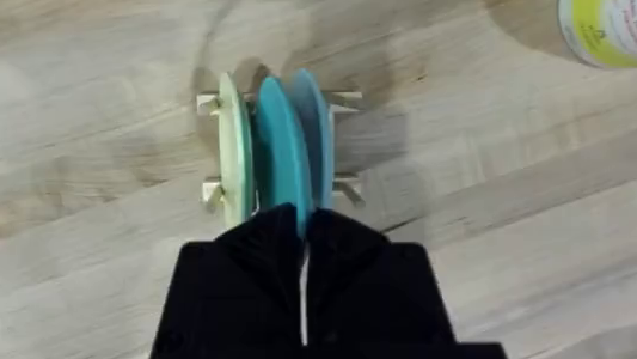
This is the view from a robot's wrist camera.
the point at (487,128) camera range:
375 millimeters
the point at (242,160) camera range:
228 millimeters
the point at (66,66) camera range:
323 millimeters
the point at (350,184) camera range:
359 millimeters
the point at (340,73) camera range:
350 millimeters
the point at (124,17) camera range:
321 millimeters
